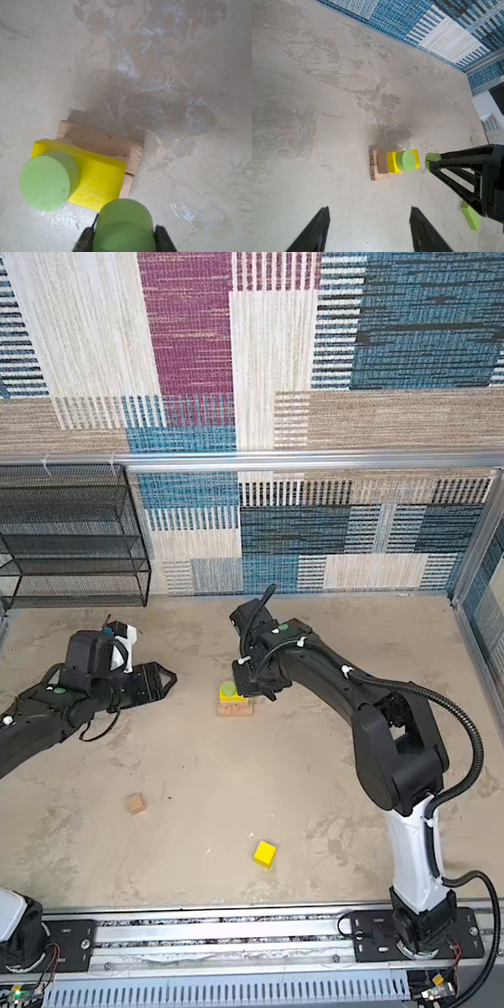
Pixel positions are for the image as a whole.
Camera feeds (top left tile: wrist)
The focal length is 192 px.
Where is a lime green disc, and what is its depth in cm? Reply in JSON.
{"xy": [46, 183], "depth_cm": 10.4}
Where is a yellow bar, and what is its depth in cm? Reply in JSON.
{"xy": [99, 181], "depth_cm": 11.5}
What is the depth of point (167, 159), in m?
0.171
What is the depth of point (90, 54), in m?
0.171
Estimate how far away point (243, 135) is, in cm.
16.2
